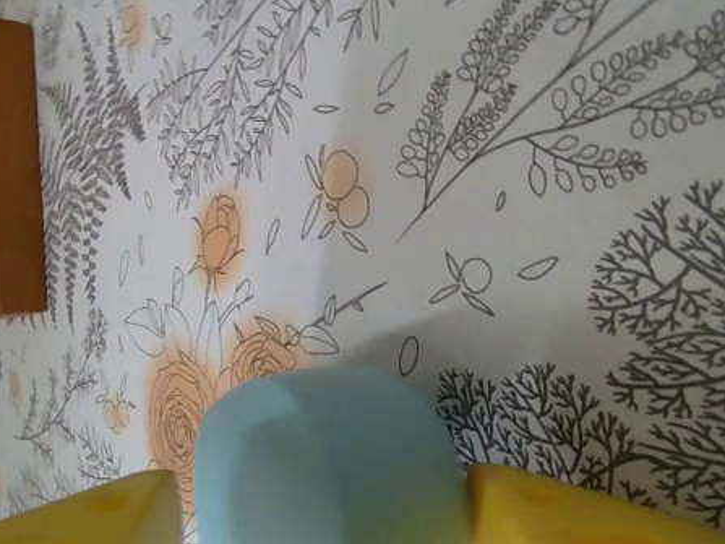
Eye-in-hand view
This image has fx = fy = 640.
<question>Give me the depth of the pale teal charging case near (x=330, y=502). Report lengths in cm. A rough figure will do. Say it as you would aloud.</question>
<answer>Nine centimetres.</answer>
